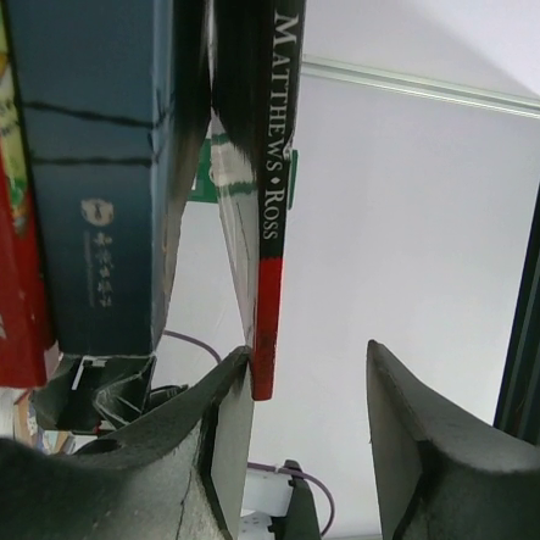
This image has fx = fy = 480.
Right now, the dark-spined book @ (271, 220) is 70 millimetres from the gripper tips.
